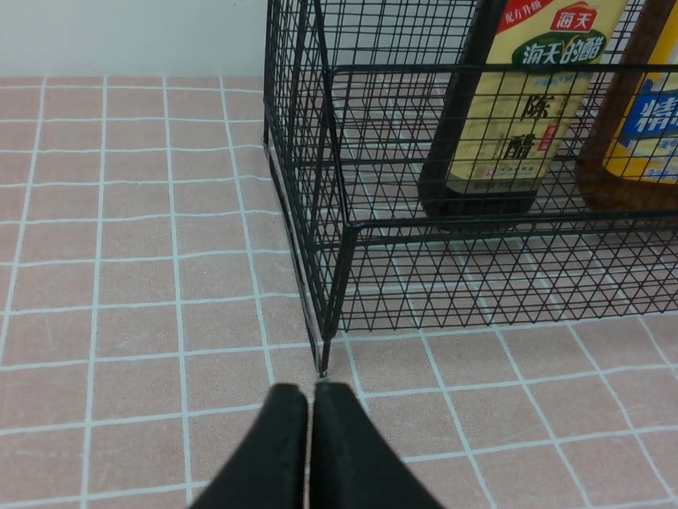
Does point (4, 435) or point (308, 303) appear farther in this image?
point (308, 303)

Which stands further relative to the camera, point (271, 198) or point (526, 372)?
point (271, 198)

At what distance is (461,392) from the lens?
381 millimetres

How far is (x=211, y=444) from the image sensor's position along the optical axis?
1.104ft

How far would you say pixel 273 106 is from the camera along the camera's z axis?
502 millimetres

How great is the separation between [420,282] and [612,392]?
0.415 ft

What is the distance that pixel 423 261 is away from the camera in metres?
0.452

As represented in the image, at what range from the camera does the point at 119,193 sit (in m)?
0.466

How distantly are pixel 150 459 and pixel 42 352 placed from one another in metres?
0.092

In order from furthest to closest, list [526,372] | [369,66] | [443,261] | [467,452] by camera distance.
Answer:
1. [443,261]
2. [526,372]
3. [467,452]
4. [369,66]

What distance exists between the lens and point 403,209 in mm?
488

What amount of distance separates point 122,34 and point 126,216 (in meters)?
0.186

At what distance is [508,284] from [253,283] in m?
0.166

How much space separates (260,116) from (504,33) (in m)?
0.268

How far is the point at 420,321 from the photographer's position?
0.411 meters

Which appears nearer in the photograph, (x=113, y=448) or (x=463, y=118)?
(x=113, y=448)

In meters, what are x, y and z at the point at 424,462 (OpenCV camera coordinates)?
(0.043, 0.106, 0.346)

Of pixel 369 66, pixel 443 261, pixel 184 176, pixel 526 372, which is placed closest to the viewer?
pixel 369 66

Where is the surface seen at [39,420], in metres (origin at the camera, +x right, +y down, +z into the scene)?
(-0.151, 0.084, 0.333)

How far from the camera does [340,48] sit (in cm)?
58.8

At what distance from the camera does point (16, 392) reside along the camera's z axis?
1.123ft

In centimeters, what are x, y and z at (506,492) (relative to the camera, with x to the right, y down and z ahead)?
(8.3, 11.8, 34.0)
